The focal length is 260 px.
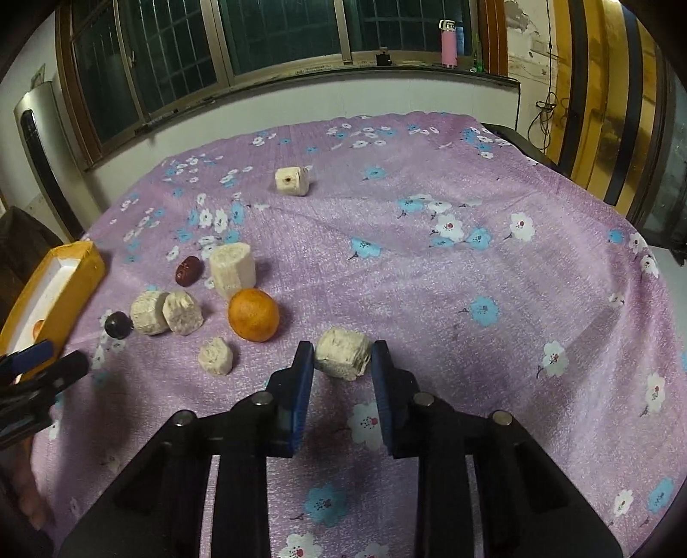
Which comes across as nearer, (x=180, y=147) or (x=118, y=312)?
(x=118, y=312)

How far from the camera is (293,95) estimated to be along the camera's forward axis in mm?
921

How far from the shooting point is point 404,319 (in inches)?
5.90

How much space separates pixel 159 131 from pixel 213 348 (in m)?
1.534

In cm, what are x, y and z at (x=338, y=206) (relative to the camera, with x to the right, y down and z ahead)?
(-0.1, -6.8, 22.8)

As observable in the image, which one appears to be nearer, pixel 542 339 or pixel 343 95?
pixel 542 339

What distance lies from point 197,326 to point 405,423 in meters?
0.152

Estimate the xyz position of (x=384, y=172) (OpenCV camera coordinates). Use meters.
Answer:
(0.048, -0.121, 0.268)

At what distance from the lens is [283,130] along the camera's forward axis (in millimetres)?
467

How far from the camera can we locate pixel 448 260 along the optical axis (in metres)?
0.175

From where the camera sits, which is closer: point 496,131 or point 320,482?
point 320,482

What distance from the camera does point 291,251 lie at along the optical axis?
0.199m

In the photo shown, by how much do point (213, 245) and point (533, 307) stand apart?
0.259m

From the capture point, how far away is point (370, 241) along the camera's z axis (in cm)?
18.9

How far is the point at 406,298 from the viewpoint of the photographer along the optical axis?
0.159 m

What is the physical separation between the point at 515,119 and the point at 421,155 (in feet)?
3.488

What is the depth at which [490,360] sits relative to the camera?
123 mm
